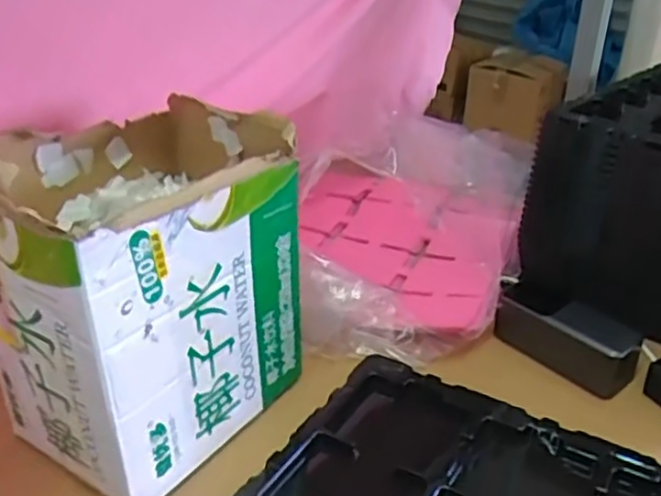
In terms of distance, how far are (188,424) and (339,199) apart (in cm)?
44.5

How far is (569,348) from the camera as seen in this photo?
24.28 inches

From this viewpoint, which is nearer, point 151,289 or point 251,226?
point 151,289

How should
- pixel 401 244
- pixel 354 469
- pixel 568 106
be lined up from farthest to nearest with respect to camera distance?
pixel 401 244
pixel 568 106
pixel 354 469

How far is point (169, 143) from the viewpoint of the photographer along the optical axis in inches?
23.33

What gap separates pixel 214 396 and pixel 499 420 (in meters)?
0.222

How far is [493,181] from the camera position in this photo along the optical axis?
0.869 metres

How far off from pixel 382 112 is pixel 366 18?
20.6cm

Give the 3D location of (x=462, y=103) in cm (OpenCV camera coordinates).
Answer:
(53.9, -59.1, 274.8)

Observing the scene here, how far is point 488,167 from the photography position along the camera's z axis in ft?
2.820

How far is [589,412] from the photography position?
553mm

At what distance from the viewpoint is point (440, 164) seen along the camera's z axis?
0.882 meters

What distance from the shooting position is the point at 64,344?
42.1cm

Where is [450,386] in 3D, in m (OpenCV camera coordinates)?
(0.102, 0.118, 0.574)

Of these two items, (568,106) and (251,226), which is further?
(568,106)

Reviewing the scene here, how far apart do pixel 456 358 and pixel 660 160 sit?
261mm

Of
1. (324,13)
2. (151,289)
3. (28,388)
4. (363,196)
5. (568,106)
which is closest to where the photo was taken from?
(151,289)

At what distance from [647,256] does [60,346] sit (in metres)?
0.543

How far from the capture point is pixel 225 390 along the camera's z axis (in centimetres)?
51.5

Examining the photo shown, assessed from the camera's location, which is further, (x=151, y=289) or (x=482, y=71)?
(x=482, y=71)

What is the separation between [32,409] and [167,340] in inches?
4.70

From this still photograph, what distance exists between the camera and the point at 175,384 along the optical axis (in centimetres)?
46.6

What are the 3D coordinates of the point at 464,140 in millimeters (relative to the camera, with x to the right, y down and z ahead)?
(169, -135, 849)
